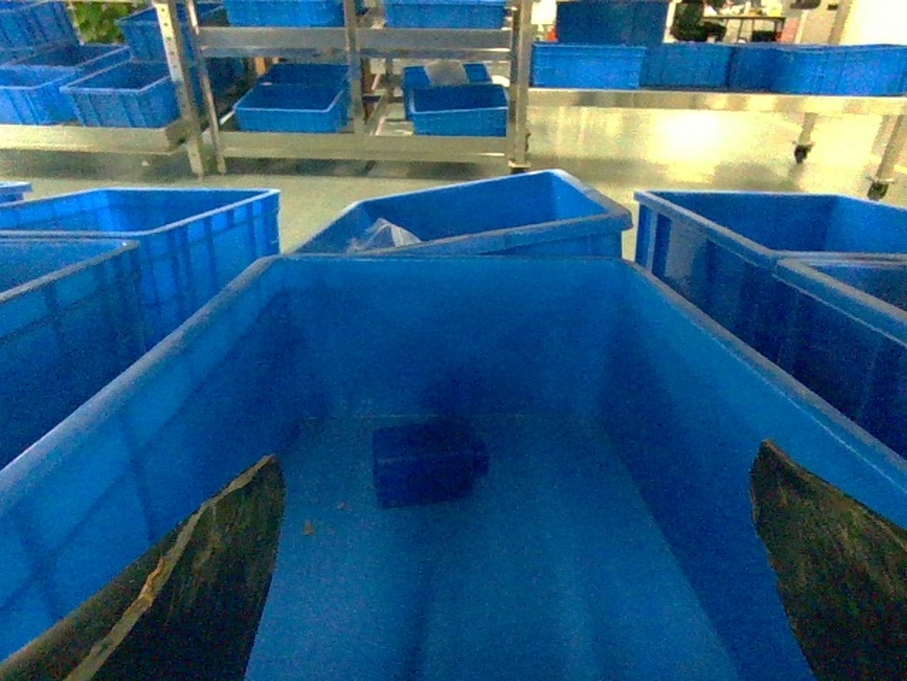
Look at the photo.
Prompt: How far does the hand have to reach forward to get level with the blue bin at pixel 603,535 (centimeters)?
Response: 20.2

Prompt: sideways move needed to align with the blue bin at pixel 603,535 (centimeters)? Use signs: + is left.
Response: -8.7

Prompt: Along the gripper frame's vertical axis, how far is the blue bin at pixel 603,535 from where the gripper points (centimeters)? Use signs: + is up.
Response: -24.0

